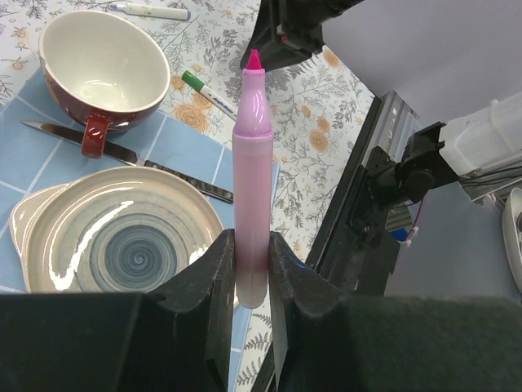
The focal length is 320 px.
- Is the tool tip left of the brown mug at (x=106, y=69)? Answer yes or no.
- no
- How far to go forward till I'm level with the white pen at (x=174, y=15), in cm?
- approx. 40.8 centimetres
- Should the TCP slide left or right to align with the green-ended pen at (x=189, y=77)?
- left
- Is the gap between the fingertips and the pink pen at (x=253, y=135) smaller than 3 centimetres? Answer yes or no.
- no
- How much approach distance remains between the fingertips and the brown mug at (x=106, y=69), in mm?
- approx. 245 millimetres
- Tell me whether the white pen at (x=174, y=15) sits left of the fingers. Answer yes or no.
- yes
